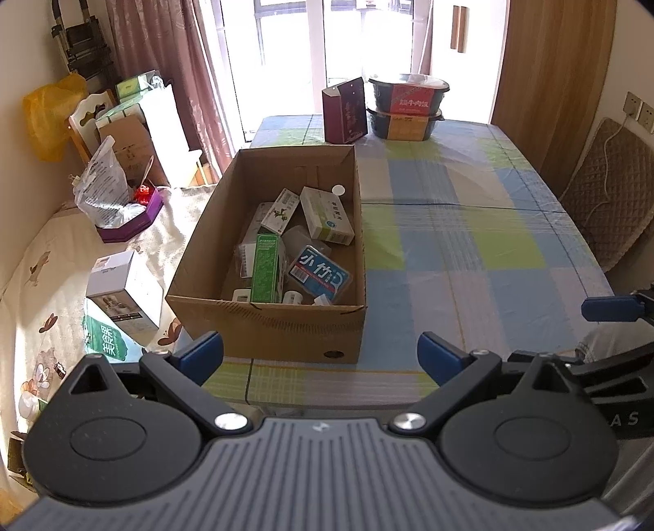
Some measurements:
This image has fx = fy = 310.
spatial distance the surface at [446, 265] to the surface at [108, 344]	63.2 centimeters.
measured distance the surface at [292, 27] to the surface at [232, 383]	194.1 centimeters.
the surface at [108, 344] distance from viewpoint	46.5 centimeters.
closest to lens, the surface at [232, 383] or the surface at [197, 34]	The surface at [232, 383].
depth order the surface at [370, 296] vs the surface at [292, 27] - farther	The surface at [292, 27].
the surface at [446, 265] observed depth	47.4 centimeters.
